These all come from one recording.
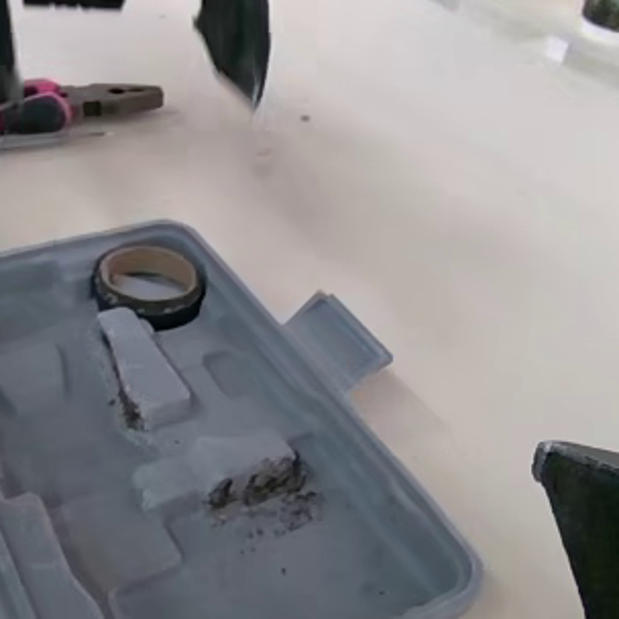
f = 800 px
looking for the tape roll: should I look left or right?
Left
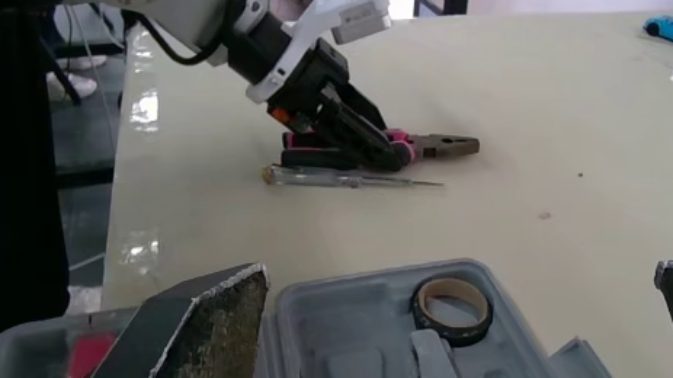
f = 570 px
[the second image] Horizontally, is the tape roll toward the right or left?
Right
